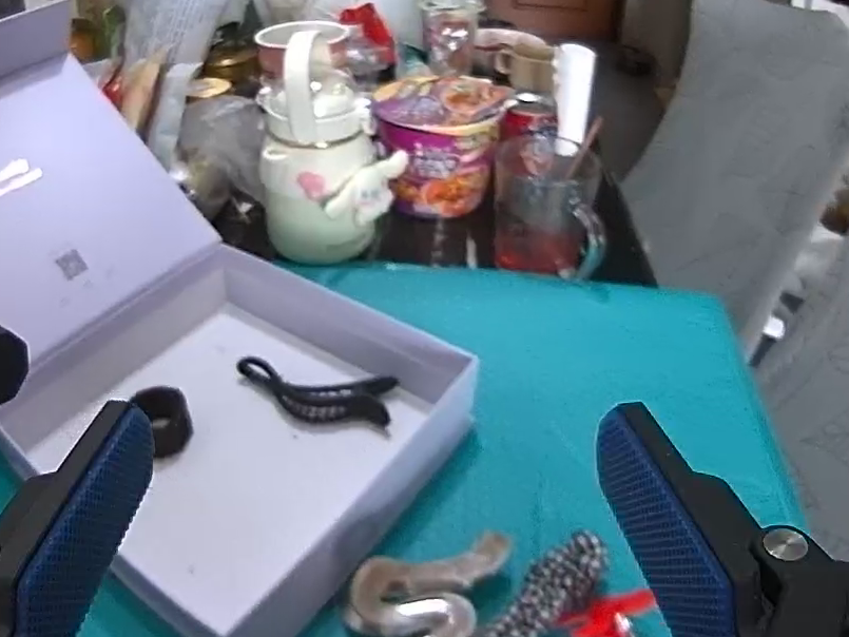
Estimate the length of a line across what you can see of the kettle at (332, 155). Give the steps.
True size ≈ 16.4 cm
Edges: (330, 65), (336, 261)
Size in pixels = sqrt((336 - 330)^2 + (261 - 65)^2) = 196 px
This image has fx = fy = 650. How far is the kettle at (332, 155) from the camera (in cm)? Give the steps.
Depth = focal length * true size / size in pixels = 650 * 16.4 / 196 = 54.4 cm
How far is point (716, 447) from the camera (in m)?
0.361
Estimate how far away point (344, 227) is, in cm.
53.6
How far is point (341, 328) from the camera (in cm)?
43.8
